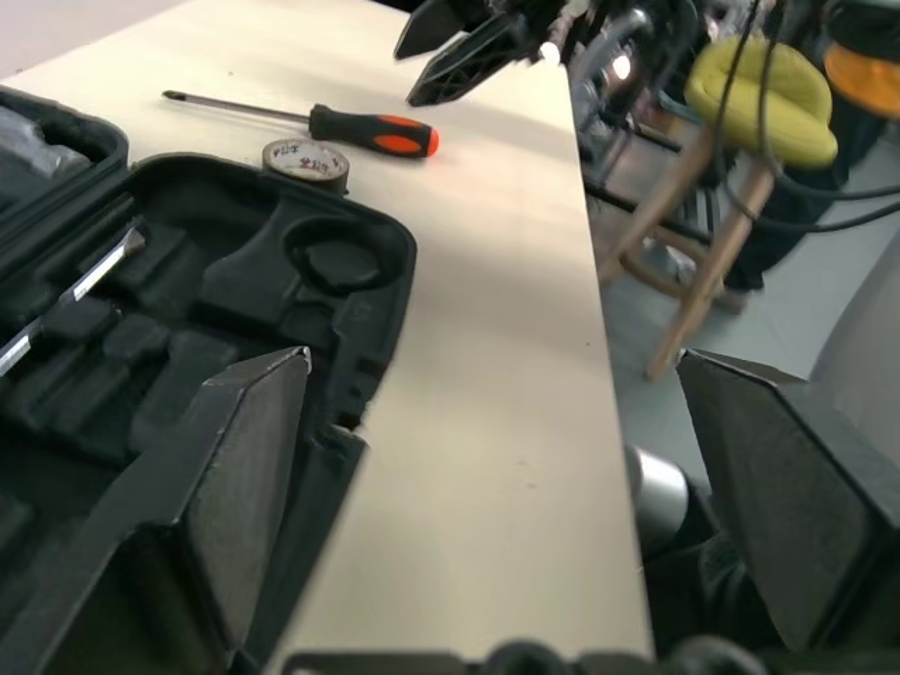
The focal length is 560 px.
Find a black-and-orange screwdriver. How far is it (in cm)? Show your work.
Pixel: (388, 134)
Opposite edges: (167, 90), (438, 144)
Size in pixels = sqrt((438 - 167)**2 + (144 - 90)**2) = 276 px
Physical size ~ 17.4 cm
Depth = focal length * physical size / size in pixels = 560 * 17.4 / 276 = 35.3 cm
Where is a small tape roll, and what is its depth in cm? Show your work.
Pixel: (304, 161)
Opposite edges: (266, 146), (348, 175)
Size in pixels = sqrt((348 - 266)**2 + (175 - 146)**2) = 87 px
Physical size ~ 5.0 cm
Depth = focal length * physical size / size in pixels = 560 * 5.0 / 87 = 32.2 cm
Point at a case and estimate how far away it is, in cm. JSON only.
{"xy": [260, 266], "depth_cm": 23.6}
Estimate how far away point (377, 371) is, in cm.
20.7
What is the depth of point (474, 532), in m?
0.196
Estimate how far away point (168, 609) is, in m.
0.061
